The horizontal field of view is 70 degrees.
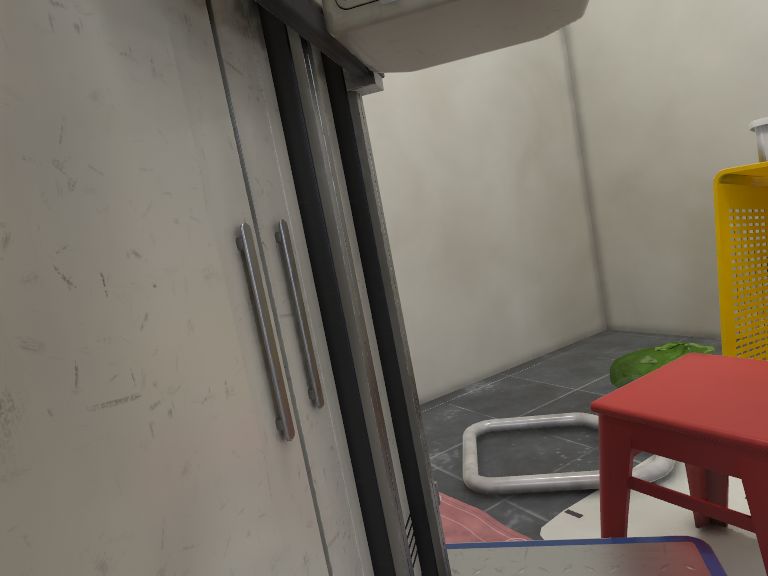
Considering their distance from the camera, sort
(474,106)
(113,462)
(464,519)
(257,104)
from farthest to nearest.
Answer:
(474,106) > (464,519) > (257,104) > (113,462)

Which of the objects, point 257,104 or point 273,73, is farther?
point 273,73

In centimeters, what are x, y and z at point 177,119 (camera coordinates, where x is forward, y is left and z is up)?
(29.0, 10.9, 8.9)

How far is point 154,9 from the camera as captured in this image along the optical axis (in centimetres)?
28.5

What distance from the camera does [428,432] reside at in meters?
1.607

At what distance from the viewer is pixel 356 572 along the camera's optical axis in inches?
17.12

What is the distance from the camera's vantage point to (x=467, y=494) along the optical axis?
1219 mm

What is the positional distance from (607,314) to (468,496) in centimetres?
140.2

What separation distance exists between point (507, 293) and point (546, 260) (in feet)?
0.801

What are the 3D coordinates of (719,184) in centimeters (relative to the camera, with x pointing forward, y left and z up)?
(137.7, -84.4, 26.0)

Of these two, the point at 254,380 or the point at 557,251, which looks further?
the point at 557,251

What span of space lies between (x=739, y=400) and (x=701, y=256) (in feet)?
4.719

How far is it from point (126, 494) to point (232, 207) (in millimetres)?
176

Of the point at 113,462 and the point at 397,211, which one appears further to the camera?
the point at 397,211

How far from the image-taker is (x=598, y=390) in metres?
1.681

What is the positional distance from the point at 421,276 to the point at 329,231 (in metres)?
1.432

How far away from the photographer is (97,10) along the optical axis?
0.798 ft

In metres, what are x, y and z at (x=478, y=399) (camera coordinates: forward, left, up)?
(1.801, -0.311, -0.367)

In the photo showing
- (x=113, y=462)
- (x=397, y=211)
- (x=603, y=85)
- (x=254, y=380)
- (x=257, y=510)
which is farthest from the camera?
(x=603, y=85)

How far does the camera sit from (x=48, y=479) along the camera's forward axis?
18.4 cm

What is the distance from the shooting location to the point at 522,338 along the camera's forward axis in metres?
2.097

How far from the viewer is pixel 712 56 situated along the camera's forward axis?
1769 mm

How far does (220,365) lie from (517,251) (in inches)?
74.54
